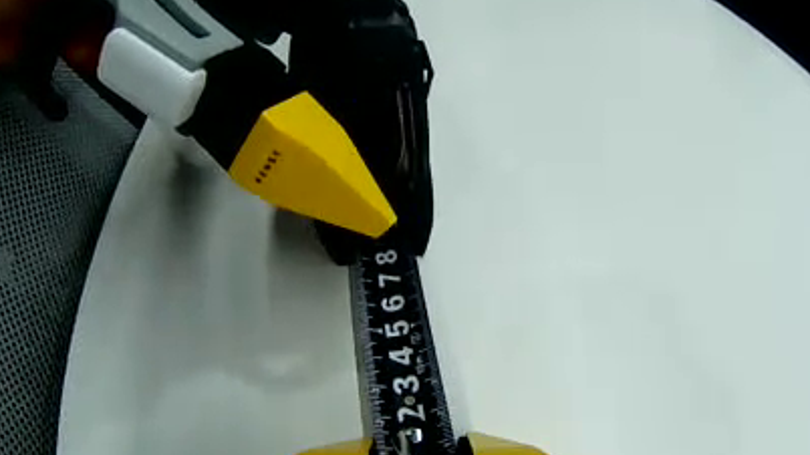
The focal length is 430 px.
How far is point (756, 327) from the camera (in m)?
0.13
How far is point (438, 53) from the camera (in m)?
0.26
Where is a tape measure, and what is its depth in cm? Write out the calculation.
Location: (399, 377)
Endpoints: (359, 375), (436, 358)
Size in pixels = √((436 - 359)² + (375 - 358)²) = 79 px
True size ≈ 2.5 cm
Distance from the camera = focal length · true size / size in pixels = 430 · 2.5 / 79 = 13.6 cm
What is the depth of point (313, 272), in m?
0.17
